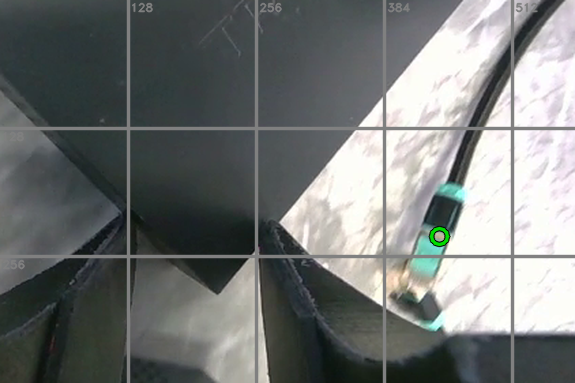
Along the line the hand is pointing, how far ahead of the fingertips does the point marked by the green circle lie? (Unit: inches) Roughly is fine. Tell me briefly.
1 in ahead.
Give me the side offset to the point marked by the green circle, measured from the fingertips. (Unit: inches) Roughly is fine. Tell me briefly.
From here, 4 in to the right.
